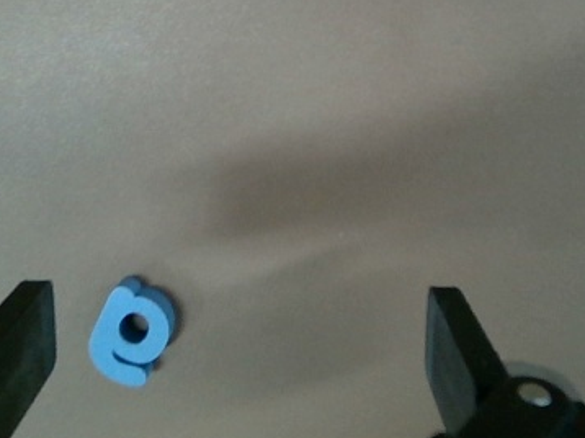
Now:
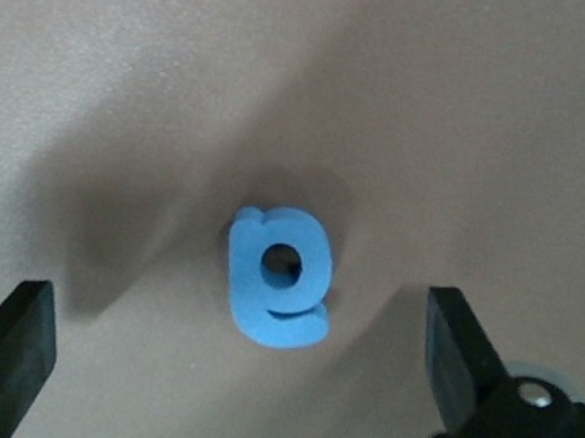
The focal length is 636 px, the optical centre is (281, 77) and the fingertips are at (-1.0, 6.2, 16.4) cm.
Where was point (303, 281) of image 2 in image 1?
[144, 344]
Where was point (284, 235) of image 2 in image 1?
[144, 309]
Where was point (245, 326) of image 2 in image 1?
[96, 358]
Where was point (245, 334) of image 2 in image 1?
[95, 364]
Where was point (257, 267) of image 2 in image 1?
[118, 322]
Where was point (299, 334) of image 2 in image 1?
[127, 377]
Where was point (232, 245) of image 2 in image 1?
[108, 302]
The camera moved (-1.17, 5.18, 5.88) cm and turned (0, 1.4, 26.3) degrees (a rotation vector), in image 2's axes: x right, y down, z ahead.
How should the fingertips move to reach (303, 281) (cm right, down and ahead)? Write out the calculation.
In image 1: (144, 344)
Lens distortion: small
With the camera's turn undone = (144, 344) rotated by (0, -1.4, -26.3) degrees = (261, 381)
Shift in y = 381 − 281 = 100 px
Pixels from centre = 381 − 77 = 304 px
Depth = (focal length × move down − pixels from centre × move ahead) / shift = (636 × 5.18 − 304 × 5.88) / 100 = (3294.48 − 1787.52) / 100 = 1506.96 / 100 = 15.1 cm
Right of the camera = (x − centre x) × depth / focal length = (303 − 281) × 15.1 / 636 = 0.5 cm
Down from the camera = (y − centre y) × depth / focal length = (281 − 77) × 15.1 / 636 = 4.8 cm
Offset = (right, down, depth) − fingertips = (0.5, 4.8, 15.1) − (-1.0, 6.2, 16.4) = (1.5, -1.4, -1.3) cm
Between the fingers? maybe
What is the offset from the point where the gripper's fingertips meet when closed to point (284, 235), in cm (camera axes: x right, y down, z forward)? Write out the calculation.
In image 1: (144, 309)
Lens distortion: small
With the camera's turn undone = (144, 309) rotated by (0, -1.4, -26.3) degrees = (246, 350)
Shift in y = 350 − 235 = 115 px
Pixels from centre = 350 − 77 = 273 px
Depth = (focal length × move down − pixels from centre × move ahead) / shift = (636 × 5.18 − 273 × 5.88) / 115 = (3294.48 − 1605.24) / 115 = 1689.24 / 115 = 14.7 cm
Right of the camera = (x − centre x) × depth / focal length = (284 − 281) × 14.7 / 636 = 0.1 cm
Down from the camera = (y − centre y) × depth / focal length = (235 − 77) × 14.7 / 636 = 3.7 cm
Offset = (right, down, depth) − fingertips = (0.1, 3.7, 14.7) − (-1.0, 6.2, 16.4) = (1.1, -2.5, -1.7) cm
Between the fingers? no
